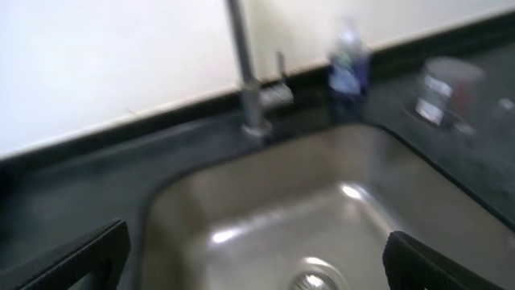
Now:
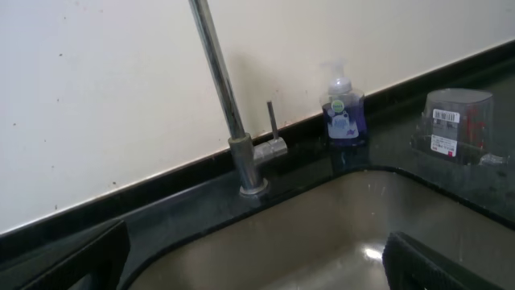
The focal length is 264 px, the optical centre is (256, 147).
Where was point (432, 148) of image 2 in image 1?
[418, 111]
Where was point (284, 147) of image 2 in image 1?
[290, 96]
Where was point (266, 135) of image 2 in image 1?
[275, 80]
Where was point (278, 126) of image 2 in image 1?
[286, 74]
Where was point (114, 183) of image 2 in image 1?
[129, 110]
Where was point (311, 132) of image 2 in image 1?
[316, 80]
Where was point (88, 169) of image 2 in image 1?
[108, 97]
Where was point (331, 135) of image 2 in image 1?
[334, 88]
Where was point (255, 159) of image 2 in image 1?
[261, 103]
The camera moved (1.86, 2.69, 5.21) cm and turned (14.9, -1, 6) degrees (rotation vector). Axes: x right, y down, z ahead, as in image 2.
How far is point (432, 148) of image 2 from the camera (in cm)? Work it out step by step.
In image 1: (418, 111)
Lens distortion: small
With the camera's turn undone = (418, 111) rotated by (-14.9, 1, -6) degrees = (422, 163)
Disparity in y = 163 - 148 = 15 px
Pixels from centre = 163 - 147 = 16 px
Depth = (focal length * move down - pixels from centre * move ahead) / disparity = (264 * 2.69 - 16 * 5.21) / 15 = (710.16 - 83.36) / 15 = 626.8 / 15 = 41.8 cm
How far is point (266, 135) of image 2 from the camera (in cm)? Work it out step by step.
In image 1: (275, 80)
Lens distortion: small
With the camera's turn undone = (275, 80) rotated by (-14.9, 1, -6) degrees = (276, 148)
Disparity in y = 148 - 135 = 13 px
Pixels from centre = 148 - 147 = 1 px
Depth = (focal length * move down - pixels from centre * move ahead) / disparity = (264 * 2.69 - 1 * 5.21) / 13 = (710.16 - 5.21) / 13 = 704.95 / 13 = 54.2 cm
